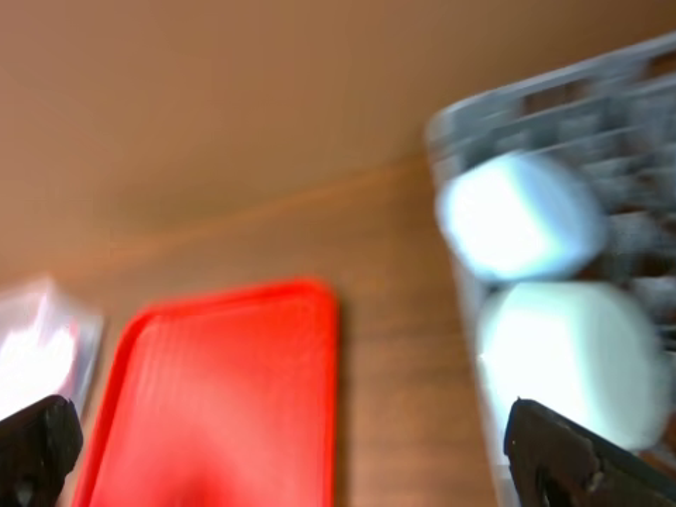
TCP to the red tray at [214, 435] along tool axis (millimeters) = 279
pre-approach fingertip alignment for the red tray (millimeters) = 80 to the left and 299 down
